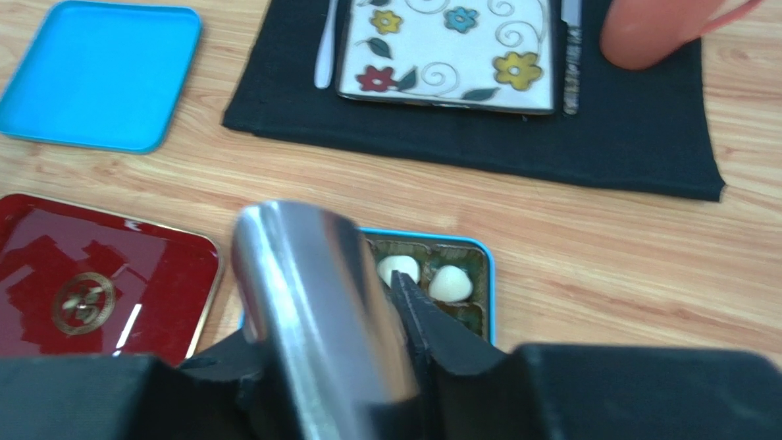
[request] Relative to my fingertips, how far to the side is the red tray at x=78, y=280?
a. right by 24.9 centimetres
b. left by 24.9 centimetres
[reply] b. left by 24.9 centimetres
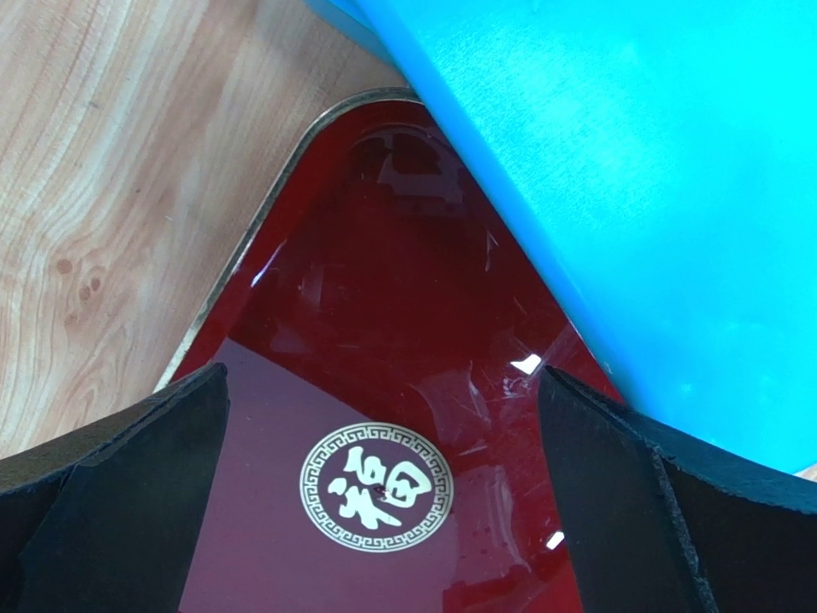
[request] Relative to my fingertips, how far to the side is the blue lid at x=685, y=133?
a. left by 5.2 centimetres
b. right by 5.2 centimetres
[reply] b. right by 5.2 centimetres
